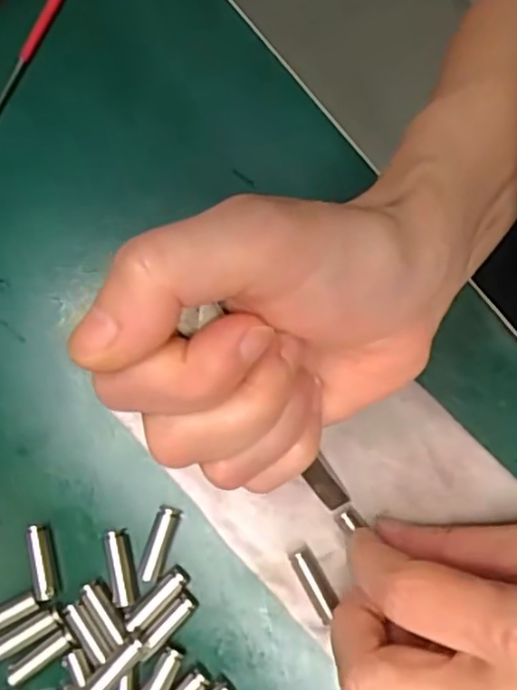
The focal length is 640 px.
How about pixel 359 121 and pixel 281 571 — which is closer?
pixel 281 571

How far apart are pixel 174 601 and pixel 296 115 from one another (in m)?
0.185

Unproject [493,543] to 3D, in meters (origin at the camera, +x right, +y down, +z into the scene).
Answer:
(0.071, 0.060, 0.193)

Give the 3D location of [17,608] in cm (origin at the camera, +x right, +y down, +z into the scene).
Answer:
(-8.1, 8.8, 21.4)

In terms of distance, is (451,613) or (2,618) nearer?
(451,613)

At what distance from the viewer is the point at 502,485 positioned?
0.717ft

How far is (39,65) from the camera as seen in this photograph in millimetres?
254

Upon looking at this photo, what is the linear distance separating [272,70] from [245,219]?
0.144m

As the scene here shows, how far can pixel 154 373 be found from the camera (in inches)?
5.52

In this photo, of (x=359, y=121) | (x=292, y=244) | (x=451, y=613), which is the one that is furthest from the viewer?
(x=359, y=121)

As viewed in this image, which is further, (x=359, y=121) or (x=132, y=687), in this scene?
(x=359, y=121)

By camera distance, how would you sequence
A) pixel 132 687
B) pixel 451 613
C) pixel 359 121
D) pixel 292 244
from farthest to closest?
pixel 359 121 > pixel 132 687 > pixel 451 613 > pixel 292 244

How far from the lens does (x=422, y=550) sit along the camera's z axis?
0.647 ft

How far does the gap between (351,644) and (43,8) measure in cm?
26.1

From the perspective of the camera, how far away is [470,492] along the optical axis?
0.709ft

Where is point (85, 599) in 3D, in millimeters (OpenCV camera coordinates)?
(-58, 85, 213)

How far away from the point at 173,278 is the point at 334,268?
1.46 inches

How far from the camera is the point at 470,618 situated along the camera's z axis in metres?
0.157

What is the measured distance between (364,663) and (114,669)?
0.083 meters

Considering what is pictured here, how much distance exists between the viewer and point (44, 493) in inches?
9.09

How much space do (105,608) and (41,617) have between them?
0.022 m

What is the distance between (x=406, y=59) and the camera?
0.759m

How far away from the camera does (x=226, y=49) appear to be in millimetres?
258
